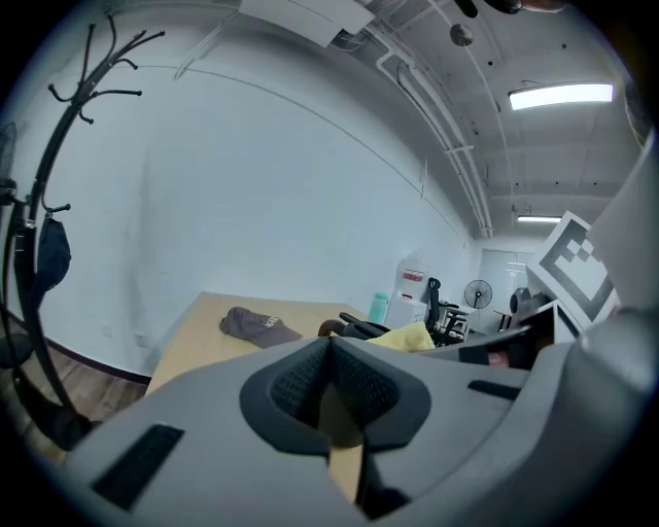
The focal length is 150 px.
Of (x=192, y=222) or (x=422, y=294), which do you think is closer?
(x=192, y=222)

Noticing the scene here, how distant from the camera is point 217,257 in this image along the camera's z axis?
2.578 ft

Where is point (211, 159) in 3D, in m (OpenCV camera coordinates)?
(-0.688, -0.594, 0.682)

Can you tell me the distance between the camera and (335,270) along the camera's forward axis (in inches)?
47.23

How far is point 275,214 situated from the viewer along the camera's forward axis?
0.93 metres

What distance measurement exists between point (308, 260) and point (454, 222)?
9.888ft

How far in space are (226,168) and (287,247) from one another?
24.51 inches

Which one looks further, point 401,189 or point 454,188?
point 454,188

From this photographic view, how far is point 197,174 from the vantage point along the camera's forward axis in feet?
2.15

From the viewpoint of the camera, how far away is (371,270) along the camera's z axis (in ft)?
4.60

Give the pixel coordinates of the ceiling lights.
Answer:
(561,95)

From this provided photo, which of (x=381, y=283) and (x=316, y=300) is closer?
(x=316, y=300)

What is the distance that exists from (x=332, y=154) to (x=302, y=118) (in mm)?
365

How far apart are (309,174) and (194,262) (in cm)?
92.7

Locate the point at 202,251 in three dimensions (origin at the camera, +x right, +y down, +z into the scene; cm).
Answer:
(-71.9, -5.3, 73.6)

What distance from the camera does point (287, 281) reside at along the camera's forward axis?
1.02m

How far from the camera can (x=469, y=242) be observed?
10.501ft

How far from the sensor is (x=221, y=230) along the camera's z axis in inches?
30.78
